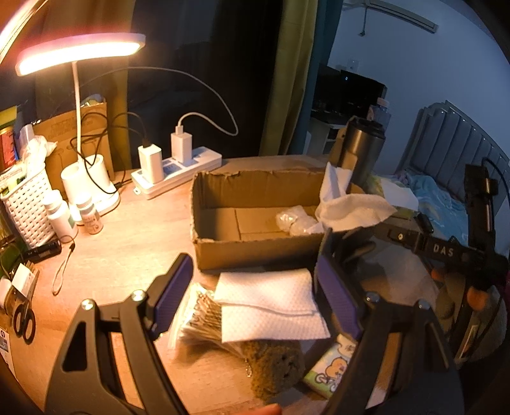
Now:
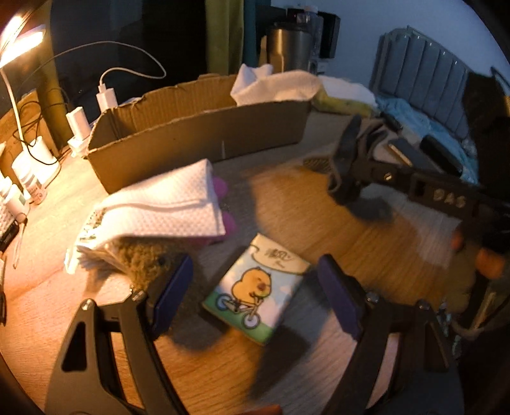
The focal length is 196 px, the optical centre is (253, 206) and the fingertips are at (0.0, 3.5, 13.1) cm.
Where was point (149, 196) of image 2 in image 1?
[269, 300]
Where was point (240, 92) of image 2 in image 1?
[329, 201]
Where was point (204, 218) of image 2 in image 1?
[315, 325]
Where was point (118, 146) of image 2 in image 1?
[237, 244]
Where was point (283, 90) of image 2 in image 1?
[363, 207]
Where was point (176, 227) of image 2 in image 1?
[300, 333]
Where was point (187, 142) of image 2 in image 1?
[293, 250]
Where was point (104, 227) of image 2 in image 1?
[233, 325]
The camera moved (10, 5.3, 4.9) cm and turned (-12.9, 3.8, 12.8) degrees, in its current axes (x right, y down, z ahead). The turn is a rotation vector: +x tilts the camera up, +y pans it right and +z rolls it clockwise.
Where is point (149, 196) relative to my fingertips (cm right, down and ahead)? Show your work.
In image 1: (269, 300)
Lens distortion: too large to triangulate
Depth ≈ 13.9 cm
Right of the camera ≈ -8.3 cm
Down from the camera ≈ -0.8 cm
From the fingertips = (right, down, depth) - fingertips = (-8.3, -0.8, 13.9) - (0.0, 3.5, 13.1) = (-8.3, -4.3, 0.8) cm
Between the fingers? no
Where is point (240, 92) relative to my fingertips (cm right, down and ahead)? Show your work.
In image 1: (329, 201)
Lens distortion: too large to triangulate
Depth ≈ 21.8 cm
Right of the camera ≈ -1.7 cm
Down from the camera ≈ -14.5 cm
From the fingertips = (right, down, depth) - fingertips = (-1.7, -14.5, 21.8) - (0.0, 3.5, 13.1) = (-1.7, -18.0, 8.7) cm
Between the fingers? no
